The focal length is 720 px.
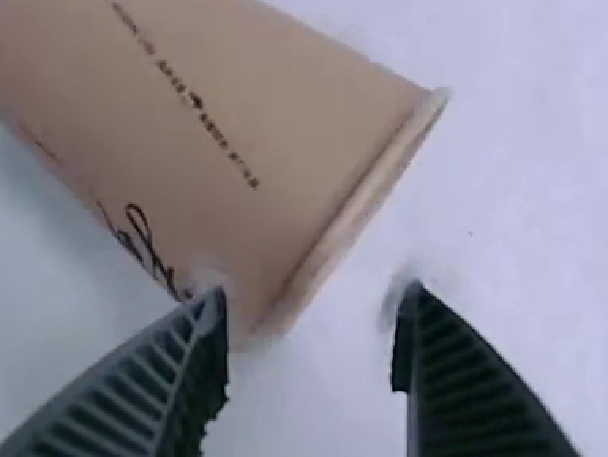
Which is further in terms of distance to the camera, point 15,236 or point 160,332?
point 15,236

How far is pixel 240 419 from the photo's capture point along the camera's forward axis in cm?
20.5

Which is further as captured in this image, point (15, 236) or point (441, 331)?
point (15, 236)

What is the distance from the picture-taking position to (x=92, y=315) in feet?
0.638

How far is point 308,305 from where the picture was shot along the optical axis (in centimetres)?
19.2

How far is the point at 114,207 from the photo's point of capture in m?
0.139

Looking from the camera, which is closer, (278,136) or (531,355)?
(278,136)

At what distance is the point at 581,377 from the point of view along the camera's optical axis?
0.190 meters

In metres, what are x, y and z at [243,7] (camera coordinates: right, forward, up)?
(-0.012, 0.136, 0.043)

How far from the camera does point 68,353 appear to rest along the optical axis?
0.199 metres

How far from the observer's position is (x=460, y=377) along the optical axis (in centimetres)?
10.8

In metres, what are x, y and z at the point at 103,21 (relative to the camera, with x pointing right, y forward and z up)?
(-0.038, 0.131, 0.039)

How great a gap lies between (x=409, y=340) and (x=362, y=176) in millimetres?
28

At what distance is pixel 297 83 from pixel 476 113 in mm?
63

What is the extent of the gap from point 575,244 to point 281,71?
94 millimetres

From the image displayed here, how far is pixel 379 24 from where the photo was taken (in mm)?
167

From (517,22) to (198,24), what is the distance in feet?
0.254

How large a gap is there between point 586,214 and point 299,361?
0.082m

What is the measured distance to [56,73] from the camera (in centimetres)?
13.3

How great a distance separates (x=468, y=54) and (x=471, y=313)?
0.214 ft

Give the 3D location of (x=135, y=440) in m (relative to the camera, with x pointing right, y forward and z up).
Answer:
(-0.022, 0.096, -0.028)
